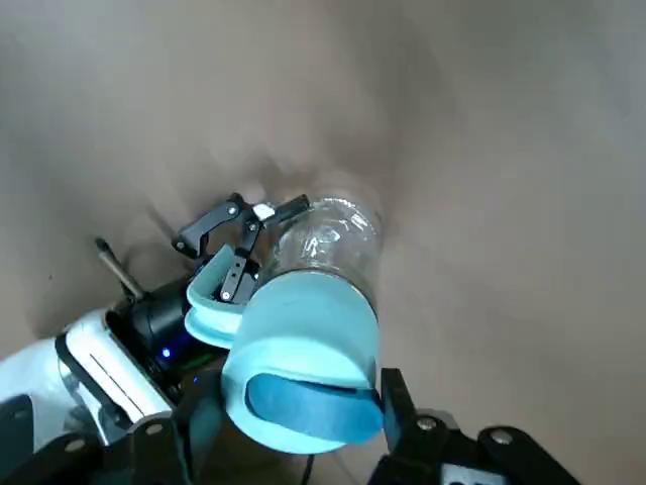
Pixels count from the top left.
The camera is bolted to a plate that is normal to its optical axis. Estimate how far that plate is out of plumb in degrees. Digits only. 74
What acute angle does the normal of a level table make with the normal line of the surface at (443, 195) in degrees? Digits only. 0
